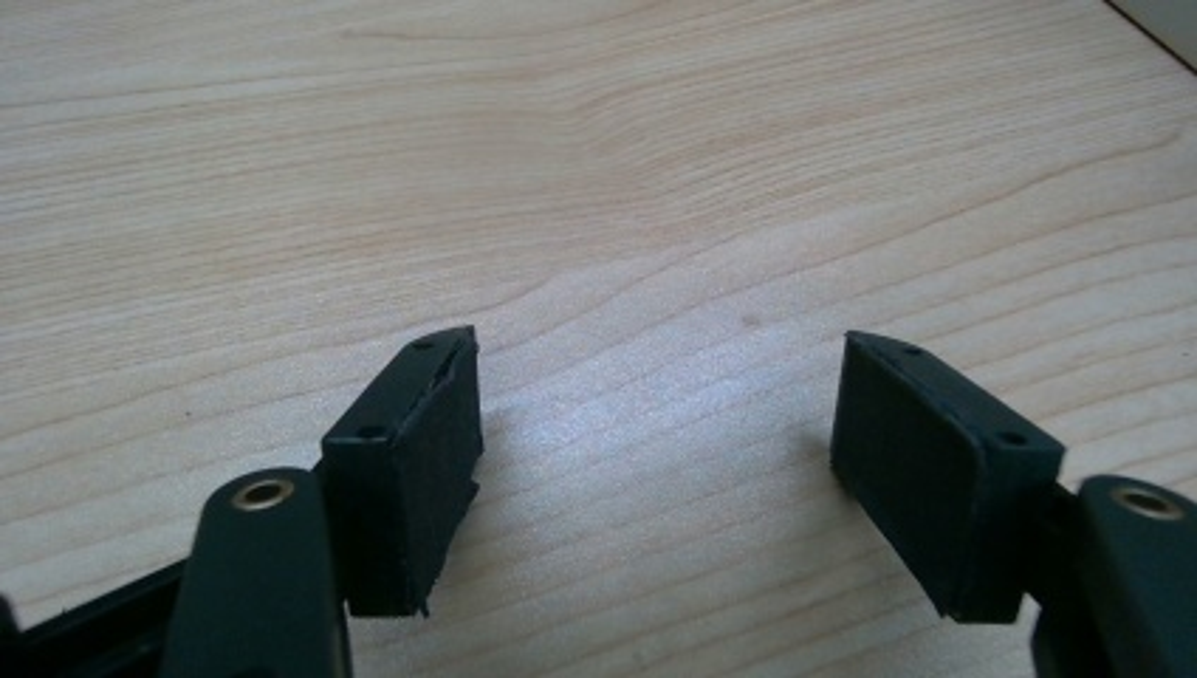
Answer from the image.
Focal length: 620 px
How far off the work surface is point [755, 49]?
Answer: 0.000 m.
